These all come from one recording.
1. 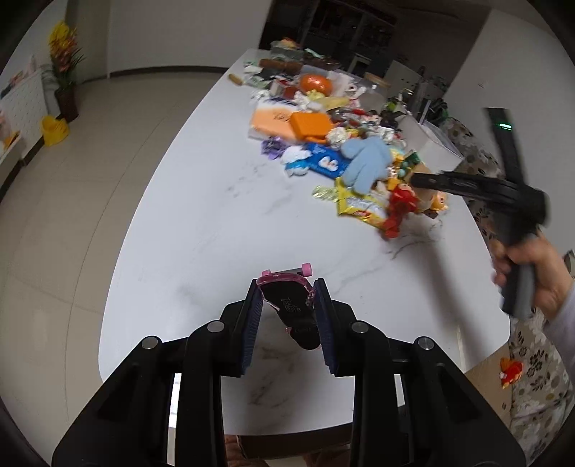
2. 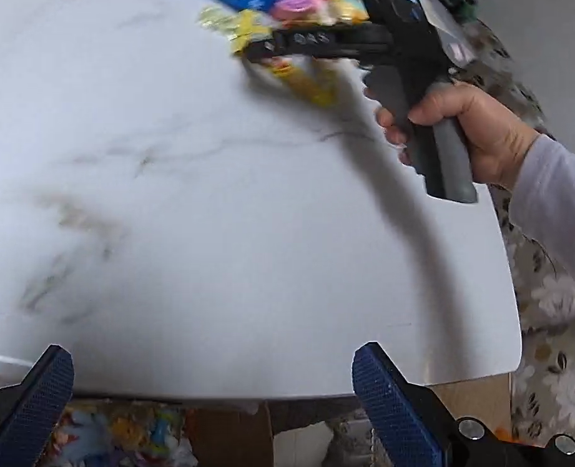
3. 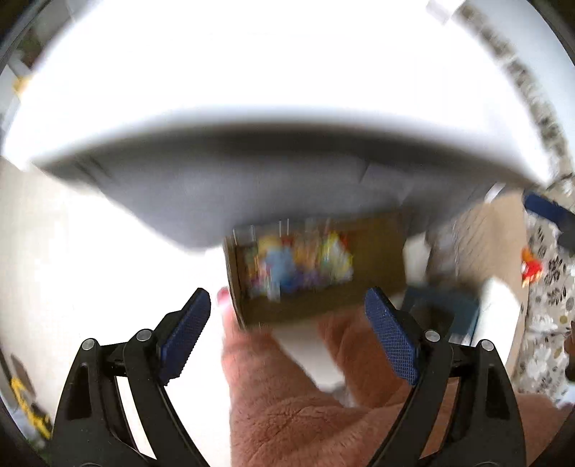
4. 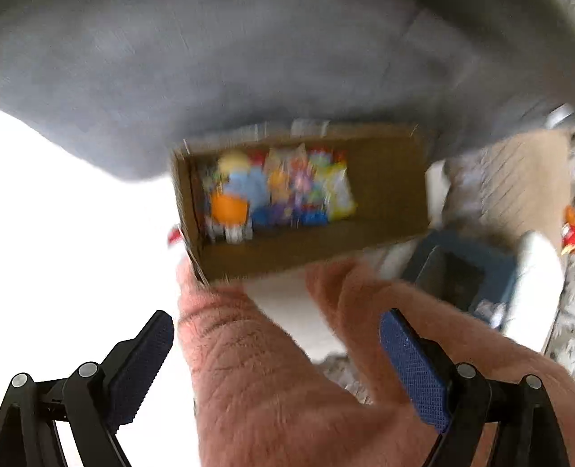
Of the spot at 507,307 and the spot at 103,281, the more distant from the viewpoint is the spot at 103,281.
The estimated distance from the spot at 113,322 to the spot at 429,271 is 95.0 centimeters.
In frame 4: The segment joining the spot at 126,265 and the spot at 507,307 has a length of 101.4 centimeters.
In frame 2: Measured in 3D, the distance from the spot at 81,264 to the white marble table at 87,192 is 4.3 centimeters.
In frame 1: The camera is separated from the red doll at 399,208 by 32.5 centimeters.
